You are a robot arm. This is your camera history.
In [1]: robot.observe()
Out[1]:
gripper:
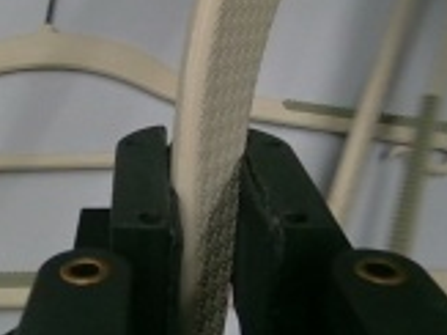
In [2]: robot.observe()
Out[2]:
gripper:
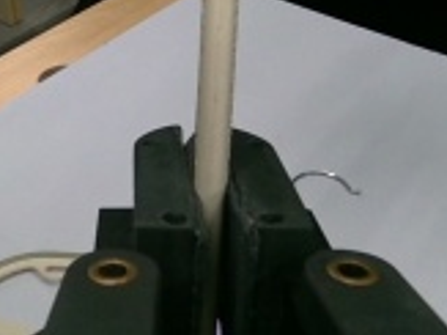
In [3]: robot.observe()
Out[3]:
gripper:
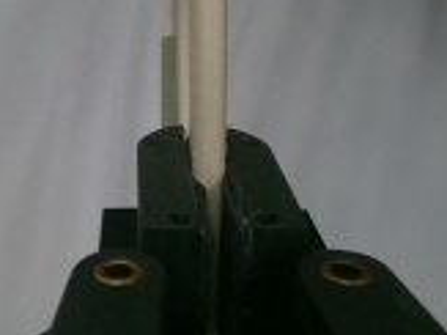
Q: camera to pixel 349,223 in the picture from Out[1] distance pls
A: ~22.4 centimeters
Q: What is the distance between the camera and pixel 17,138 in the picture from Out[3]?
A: ~23.2 centimeters
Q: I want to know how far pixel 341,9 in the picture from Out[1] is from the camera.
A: ~28.2 centimeters
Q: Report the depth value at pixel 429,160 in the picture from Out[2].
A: ~50.8 centimeters
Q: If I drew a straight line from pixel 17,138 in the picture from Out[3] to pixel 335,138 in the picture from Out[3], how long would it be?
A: ~12.8 centimeters
